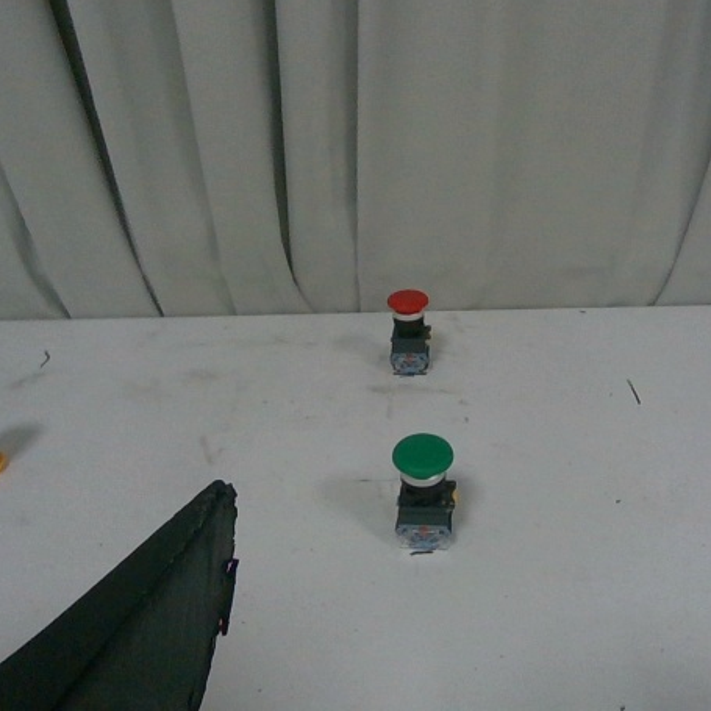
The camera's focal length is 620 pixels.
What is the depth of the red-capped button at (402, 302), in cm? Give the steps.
Actual size ≈ 3.6 cm
Opposite edges: (388, 302), (427, 302)
Size in pixels = 427 − 388 = 39 px
Distance = focal length × actual size / size in pixels = 620 × 3.6 / 39 = 57.2 cm
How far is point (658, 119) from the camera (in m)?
0.567
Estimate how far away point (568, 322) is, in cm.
67.6
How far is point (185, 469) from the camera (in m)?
0.492
